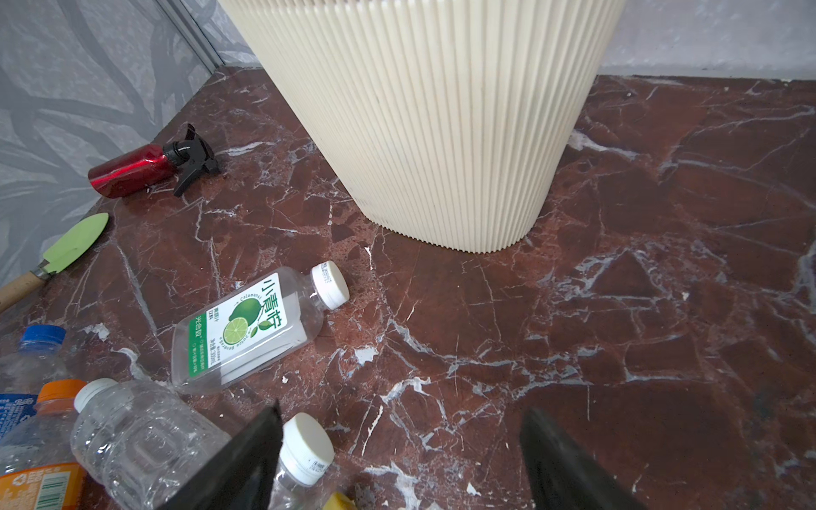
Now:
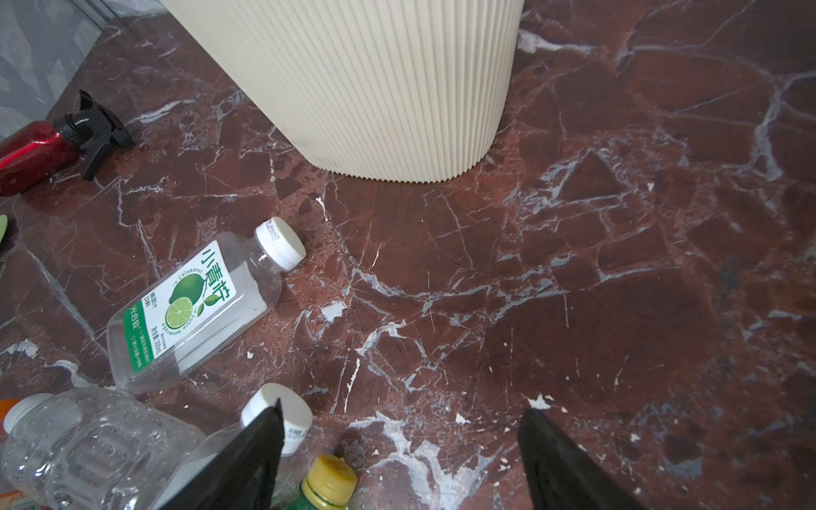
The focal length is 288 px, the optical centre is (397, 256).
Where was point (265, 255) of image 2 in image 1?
[316, 293]
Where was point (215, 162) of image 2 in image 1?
[283, 199]
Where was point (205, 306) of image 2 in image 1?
[259, 330]
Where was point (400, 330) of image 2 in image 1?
[425, 387]
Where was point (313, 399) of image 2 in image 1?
[334, 435]
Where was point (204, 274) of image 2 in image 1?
[262, 301]
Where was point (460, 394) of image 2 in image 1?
[474, 464]
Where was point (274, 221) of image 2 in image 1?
[329, 265]
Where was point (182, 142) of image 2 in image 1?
[259, 177]
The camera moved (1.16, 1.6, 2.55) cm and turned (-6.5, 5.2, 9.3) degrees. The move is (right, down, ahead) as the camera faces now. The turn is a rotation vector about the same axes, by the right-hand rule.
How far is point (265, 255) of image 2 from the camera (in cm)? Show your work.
Same point in image 1: (316, 293)
Lens distortion: small
Corrected for the turn = (316, 293) rotated by (6.5, -5.2, -9.3) degrees = (293, 276)
Shift in x = 293 - 265 = 28 px
Pixels from centre = 293 - 397 = -104 px
Depth = (focal length × move right - pixels from centre × move ahead) / shift = (288 × 1.16 - (-104) × 2.55) / 28 = (334.08 - (-265.2)) / 28 = 599.28 / 28 = 21.4 cm
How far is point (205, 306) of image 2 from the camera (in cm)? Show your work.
Same point in image 1: (259, 330)
Lens distortion: small
Corrected for the turn = (259, 330) rotated by (6.5, -5.2, -9.3) degrees = (241, 322)
Shift in x = 241 - 205 = 36 px
Pixels from centre = 241 - 397 = -156 px
Depth = (focal length × move right - pixels from centre × move ahead) / shift = (288 × 1.16 - (-156) × 2.55) / 36 = (334.08 - (-397.8)) / 36 = 731.88 / 36 = 20.3 cm
